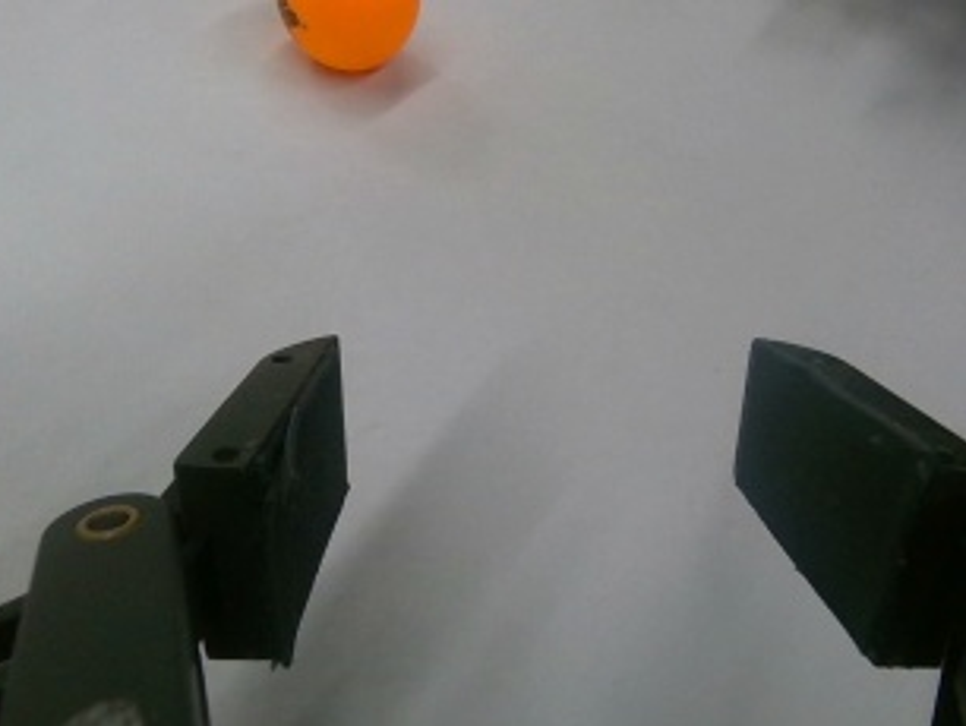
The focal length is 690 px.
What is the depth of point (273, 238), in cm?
16.9
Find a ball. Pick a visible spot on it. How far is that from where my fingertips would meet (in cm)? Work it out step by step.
Where the fingertips would meet: at (535, 391), depth ≈ 11.2 cm
Ball: at (348, 33), depth ≈ 18.4 cm
Forward = object depth − fingertip depth = 18.4 − 11.2 = 7.2 cm
Right of the fingertips ≈ -4.4 cm
Down from the fingertips ≈ -9.5 cm
Total distance = √(forward² + right² + down²) = √(7.2² + (-4.4)² + (-9.5)²) = 12.7 cm
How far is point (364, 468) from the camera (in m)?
0.144
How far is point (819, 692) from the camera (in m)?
0.136
